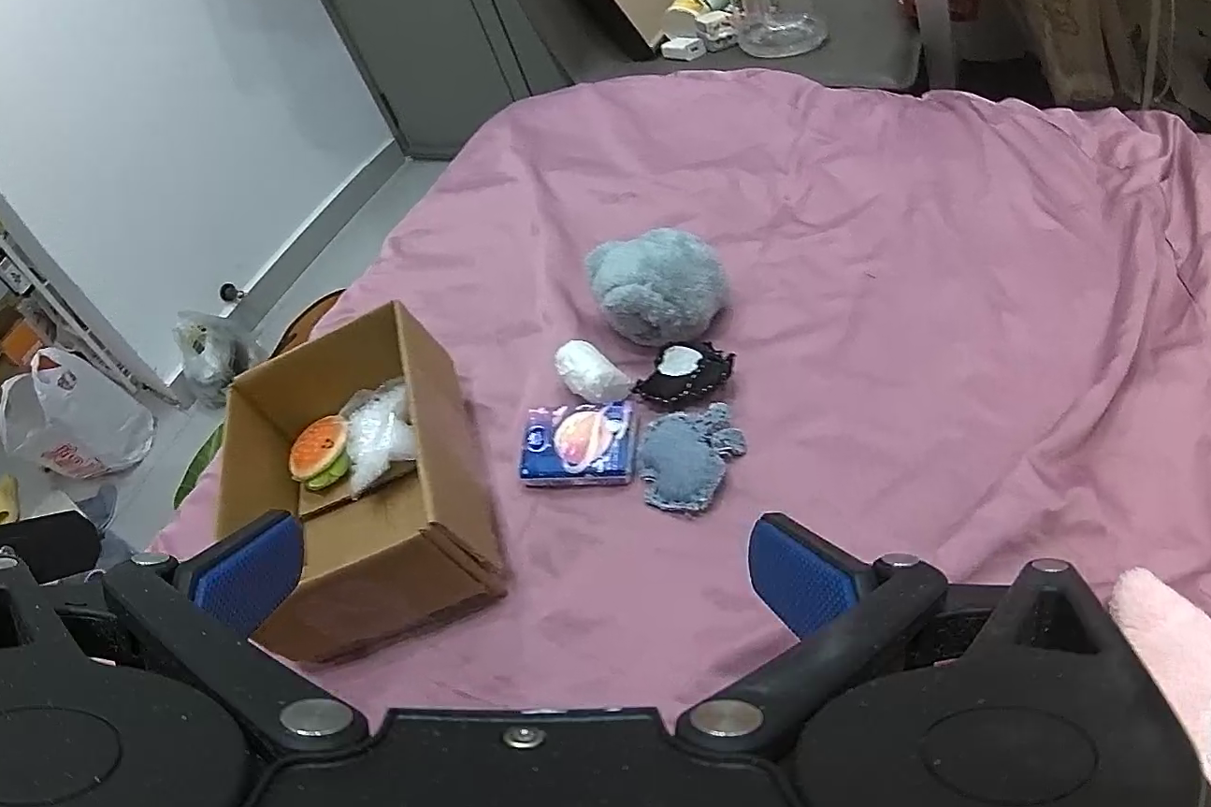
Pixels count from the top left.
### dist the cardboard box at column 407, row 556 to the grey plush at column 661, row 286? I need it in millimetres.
About 225 millimetres

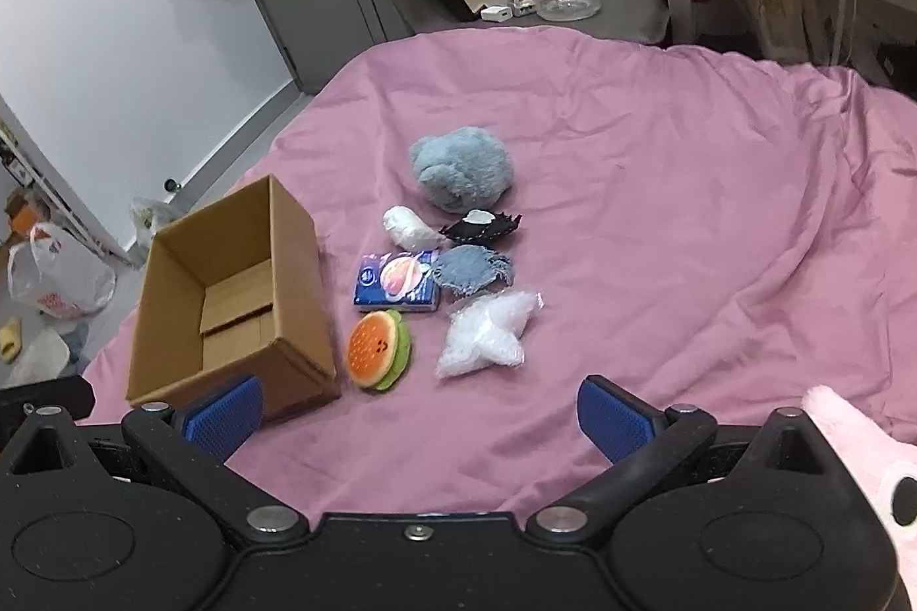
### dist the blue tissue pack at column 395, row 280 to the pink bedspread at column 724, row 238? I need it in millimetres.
About 273 millimetres

